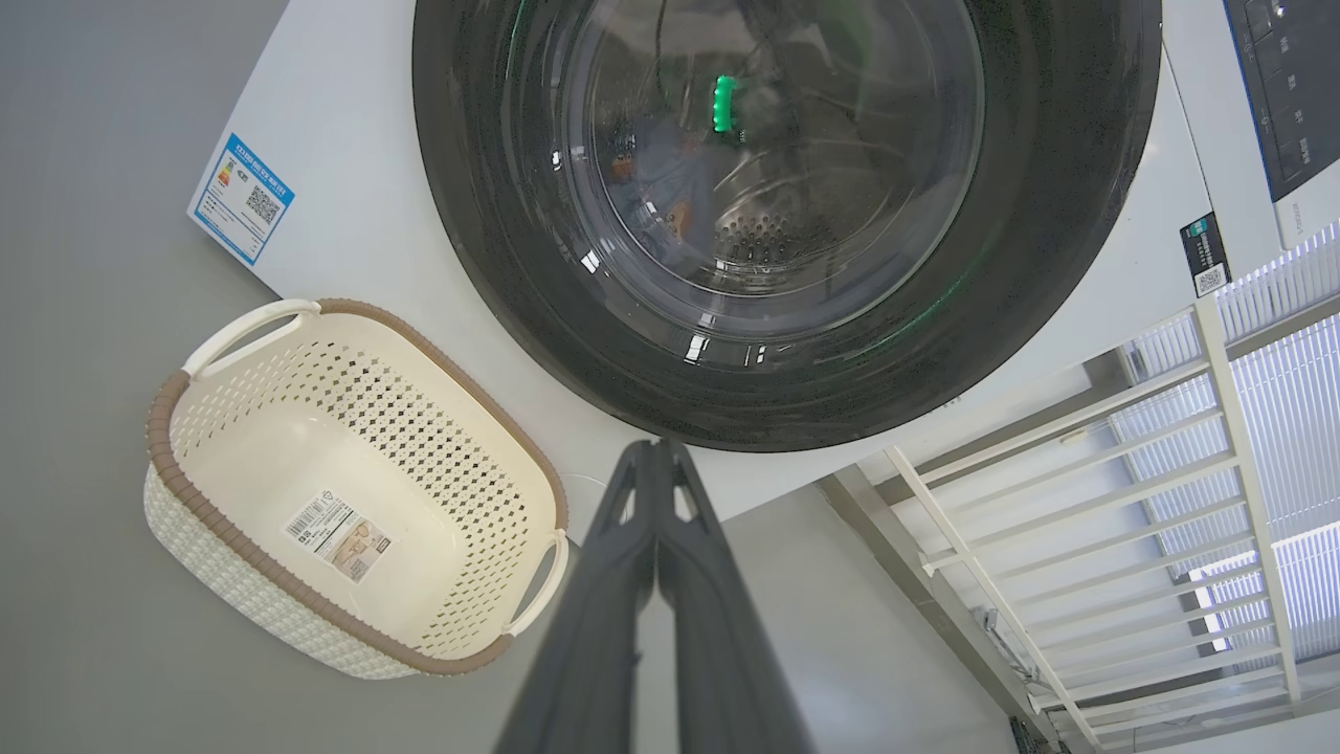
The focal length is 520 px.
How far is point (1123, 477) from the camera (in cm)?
127.1
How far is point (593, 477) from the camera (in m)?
0.561
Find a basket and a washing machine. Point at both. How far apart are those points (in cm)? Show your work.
Basket: pixel (356, 506), depth ≈ 47.6 cm
Washing machine: pixel (756, 226), depth ≈ 42.4 cm
Offset across the image ≈ 44.0 cm
Depth offset = 47.6 - 42.4 = 5.2 cm
Straight-line distance = sqrt(offset across the image^2 + depth offset^2) = sqrt(44.0^2 + 5.2^2) = 44.3 cm
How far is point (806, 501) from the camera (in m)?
1.342
